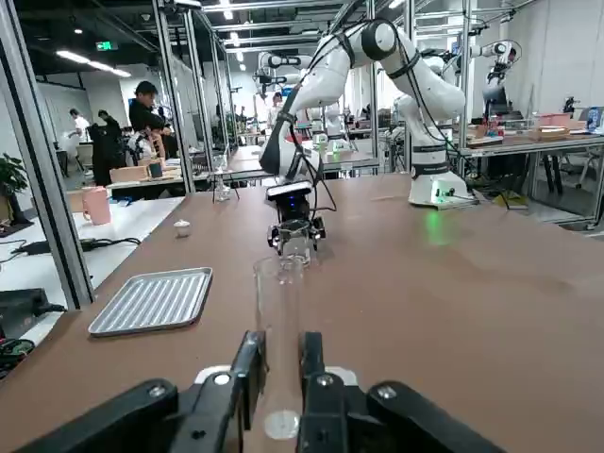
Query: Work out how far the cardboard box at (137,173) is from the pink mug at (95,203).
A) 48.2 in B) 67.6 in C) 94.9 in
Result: A
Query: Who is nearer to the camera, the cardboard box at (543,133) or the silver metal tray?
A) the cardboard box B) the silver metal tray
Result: B
